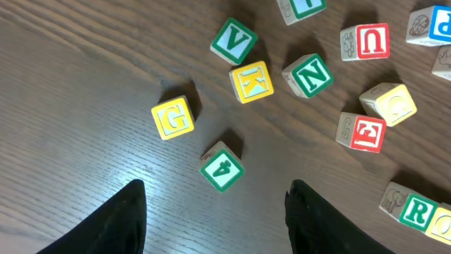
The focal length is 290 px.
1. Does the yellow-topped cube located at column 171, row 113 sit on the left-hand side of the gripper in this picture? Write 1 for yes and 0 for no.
1
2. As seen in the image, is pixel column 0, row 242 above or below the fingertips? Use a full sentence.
Pixel column 0, row 242 appears below the fingertips in the image.
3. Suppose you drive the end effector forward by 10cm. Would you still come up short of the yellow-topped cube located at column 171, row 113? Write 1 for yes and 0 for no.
1
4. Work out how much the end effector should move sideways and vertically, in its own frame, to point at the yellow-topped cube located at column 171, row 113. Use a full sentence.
Aligning the claw with the yellow-topped cube located at column 171, row 113 in the gripper frame takes 3.6cm to the left and 5.1cm down.
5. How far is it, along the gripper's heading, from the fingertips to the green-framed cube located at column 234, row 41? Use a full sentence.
Measured along the approach axis, the fingertips are short of the green-framed cube located at column 234, row 41 by 17.1cm.
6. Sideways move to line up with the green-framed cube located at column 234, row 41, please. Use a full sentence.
Taken left-right from the claw, the green-framed cube located at column 234, row 41 is located 1.8cm to the right.
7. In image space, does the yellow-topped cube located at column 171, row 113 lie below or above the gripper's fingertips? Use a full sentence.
The yellow-topped cube located at column 171, row 113 appears above the gripper's fingertips in the photo.
